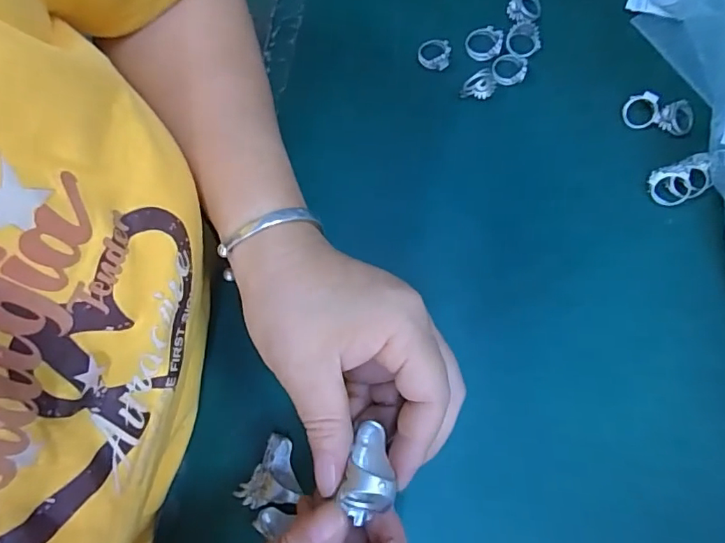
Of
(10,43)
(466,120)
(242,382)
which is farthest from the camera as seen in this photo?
(466,120)

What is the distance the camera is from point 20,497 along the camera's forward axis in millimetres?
173

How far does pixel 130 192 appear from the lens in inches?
7.48

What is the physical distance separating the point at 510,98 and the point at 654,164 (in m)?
0.10

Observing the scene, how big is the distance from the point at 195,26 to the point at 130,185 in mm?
97

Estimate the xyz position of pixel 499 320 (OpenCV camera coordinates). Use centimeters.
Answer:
(8.3, 3.0, 30.1)

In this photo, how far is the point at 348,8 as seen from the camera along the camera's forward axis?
0.34 meters

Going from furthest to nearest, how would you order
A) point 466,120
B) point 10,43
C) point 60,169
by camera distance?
point 466,120 → point 60,169 → point 10,43

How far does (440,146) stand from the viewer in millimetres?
323

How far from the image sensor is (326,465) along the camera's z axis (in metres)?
0.20

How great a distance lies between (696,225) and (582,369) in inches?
4.52

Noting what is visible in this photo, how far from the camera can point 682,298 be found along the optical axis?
29.9 centimetres

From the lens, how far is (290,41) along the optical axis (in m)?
0.34

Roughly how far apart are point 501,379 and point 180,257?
19.1cm

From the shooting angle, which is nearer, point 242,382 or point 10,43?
point 10,43

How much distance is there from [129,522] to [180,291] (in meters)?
0.10

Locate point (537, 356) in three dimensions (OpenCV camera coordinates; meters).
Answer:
(0.104, 0.051, 0.295)

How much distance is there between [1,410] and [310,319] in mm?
105

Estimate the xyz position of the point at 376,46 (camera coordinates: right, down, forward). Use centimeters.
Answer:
(0.9, -15.3, 33.6)

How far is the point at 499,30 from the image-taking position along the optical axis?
12.89 inches

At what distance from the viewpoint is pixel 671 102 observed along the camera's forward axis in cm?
31.2

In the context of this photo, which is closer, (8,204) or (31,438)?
(8,204)

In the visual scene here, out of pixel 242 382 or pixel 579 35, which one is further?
pixel 579 35
